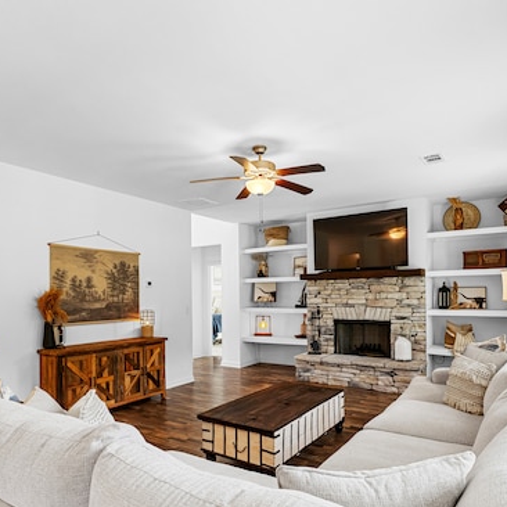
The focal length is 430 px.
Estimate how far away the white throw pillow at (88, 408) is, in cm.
178.0
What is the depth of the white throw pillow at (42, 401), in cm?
189.5
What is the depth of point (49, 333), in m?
4.303
